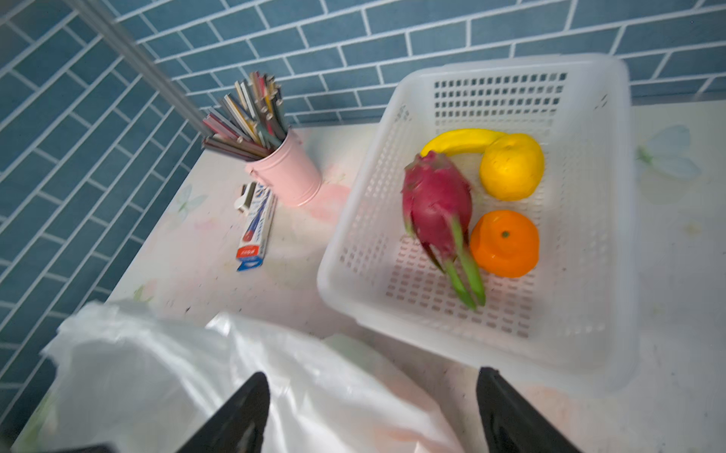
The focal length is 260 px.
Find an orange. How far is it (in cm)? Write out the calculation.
Pixel: (505, 236)
Endpoints: (504, 210), (504, 276)
Apparent span = 276 - 210 = 66 px
Physical span ≈ 7.1 cm
Distance = focal length × physical span / apparent span = 260 × 7.1 / 66 = 28.0 cm
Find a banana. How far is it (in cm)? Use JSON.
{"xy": [462, 140], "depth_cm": 38.8}
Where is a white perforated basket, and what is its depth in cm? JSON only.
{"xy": [553, 331], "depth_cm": 26.6}
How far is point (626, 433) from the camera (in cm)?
23.1
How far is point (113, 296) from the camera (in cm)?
53.9
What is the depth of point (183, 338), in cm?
17.0
